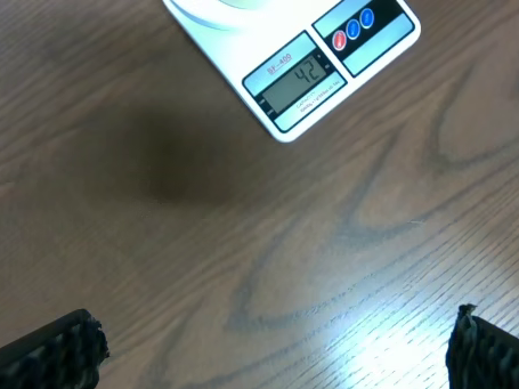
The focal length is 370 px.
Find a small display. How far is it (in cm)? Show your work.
Location: (306, 73)
Opposite edges: (270, 103), (319, 63)
Apparent size = sqrt((319 - 270)^2 + (103 - 63)^2) = 63 px
Physical size: about 5.2 cm
Depth = focal length * physical size / apparent size = 370 * 5.2 / 63 = 30.5 cm
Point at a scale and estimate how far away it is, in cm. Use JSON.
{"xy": [296, 50], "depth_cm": 29.7}
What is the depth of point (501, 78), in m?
0.309
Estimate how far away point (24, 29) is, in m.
0.331
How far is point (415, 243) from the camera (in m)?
0.300
